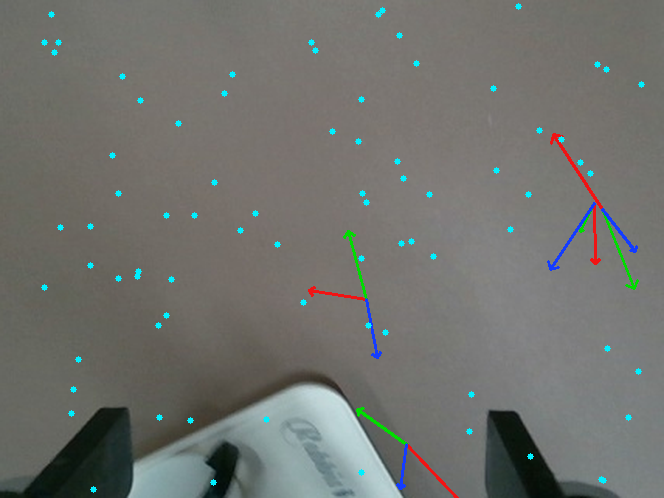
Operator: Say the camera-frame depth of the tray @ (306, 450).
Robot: 50.2 cm
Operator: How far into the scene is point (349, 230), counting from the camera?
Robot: 45.1 cm
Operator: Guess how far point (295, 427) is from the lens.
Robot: 49.5 cm
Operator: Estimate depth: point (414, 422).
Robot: 50.0 cm
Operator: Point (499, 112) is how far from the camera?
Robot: 42.8 cm
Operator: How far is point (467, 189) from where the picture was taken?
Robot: 44.4 cm
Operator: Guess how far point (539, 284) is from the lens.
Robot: 46.7 cm
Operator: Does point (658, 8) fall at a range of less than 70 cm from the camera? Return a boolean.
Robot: true
